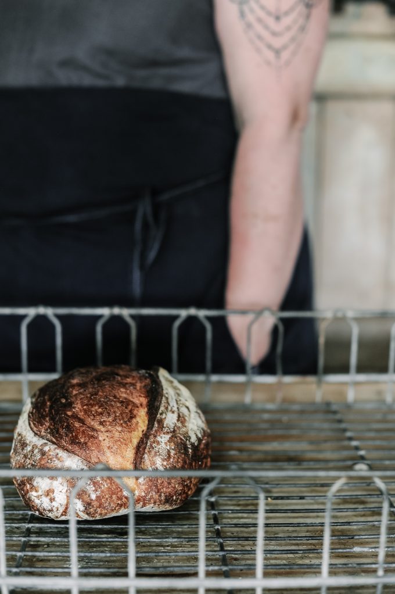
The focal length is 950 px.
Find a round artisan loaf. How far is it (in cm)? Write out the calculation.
Pixel: (108, 438)
Endpoints: (10, 456), (207, 426)
Size in pixels = √((207 − 10)² + (456 − 426)²) = 199 px
Actual size ≈ 22.0 cm
Depth = focal length × actual size ÷ size in pixels = 950 × 22.0 ÷ 199 = 105.0 cm
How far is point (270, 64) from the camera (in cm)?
142.0
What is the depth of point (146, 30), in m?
1.470
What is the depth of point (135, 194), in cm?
151.4
